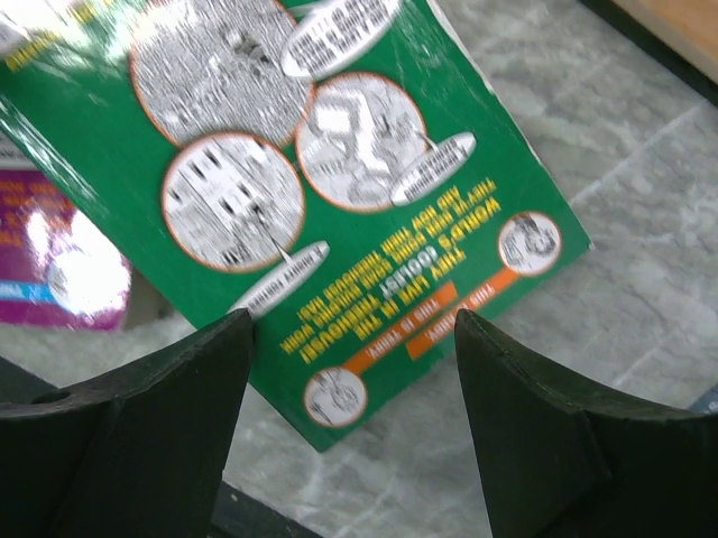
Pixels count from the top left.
If the green book seen at (312, 167) were shoved straight away from the purple book seen at (65, 279), which way would it slide in the camera's view, right or left?
Right.
Suppose a robot labels objects in order along a horizontal pass, and the purple book seen at (65, 279) gets a later label than the green book seen at (312, 167). Did it start at the left or right?
Right.
